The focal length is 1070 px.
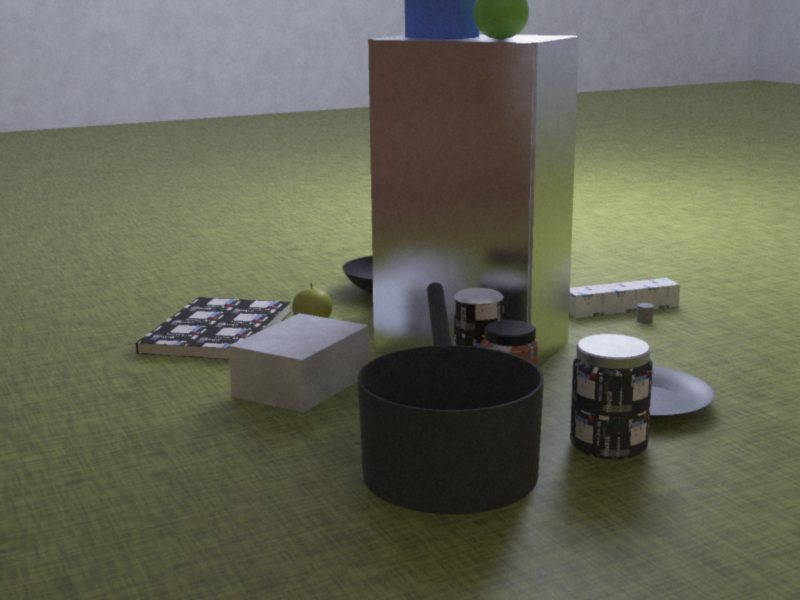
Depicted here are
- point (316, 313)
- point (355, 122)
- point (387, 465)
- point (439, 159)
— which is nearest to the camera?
point (387, 465)

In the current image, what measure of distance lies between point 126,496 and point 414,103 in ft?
2.116

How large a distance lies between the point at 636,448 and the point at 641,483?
0.063 metres

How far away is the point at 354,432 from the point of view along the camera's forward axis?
1.296m

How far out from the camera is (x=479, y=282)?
1471 millimetres

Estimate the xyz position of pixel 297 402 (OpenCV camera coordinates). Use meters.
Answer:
(-0.130, 0.130, 1.356)

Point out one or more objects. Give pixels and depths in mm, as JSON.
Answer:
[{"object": "cap", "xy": [645, 313], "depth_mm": 1684}, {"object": "book", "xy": [211, 327], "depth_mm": 1639}]

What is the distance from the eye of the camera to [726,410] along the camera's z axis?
134.9 cm

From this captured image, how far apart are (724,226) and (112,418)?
58.76 inches

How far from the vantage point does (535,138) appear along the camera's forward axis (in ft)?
4.533

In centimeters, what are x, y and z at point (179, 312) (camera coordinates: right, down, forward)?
(-35.3, 2.0, 171.6)

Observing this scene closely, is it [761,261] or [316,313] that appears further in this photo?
[761,261]

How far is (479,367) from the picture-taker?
4.087 feet

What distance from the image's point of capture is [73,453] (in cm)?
124.8

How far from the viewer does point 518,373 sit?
47.70 inches

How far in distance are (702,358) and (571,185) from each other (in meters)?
0.311

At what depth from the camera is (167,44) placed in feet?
13.686

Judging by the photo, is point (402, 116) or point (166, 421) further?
point (402, 116)
